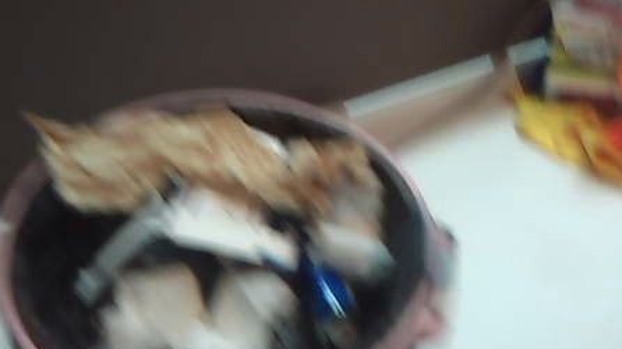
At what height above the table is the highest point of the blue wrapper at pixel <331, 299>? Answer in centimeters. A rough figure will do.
24 cm
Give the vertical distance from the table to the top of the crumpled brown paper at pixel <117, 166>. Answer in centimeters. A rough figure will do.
28 cm
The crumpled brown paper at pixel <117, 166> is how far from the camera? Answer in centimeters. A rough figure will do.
40 cm
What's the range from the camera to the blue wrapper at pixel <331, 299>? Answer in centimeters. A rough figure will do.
36 cm
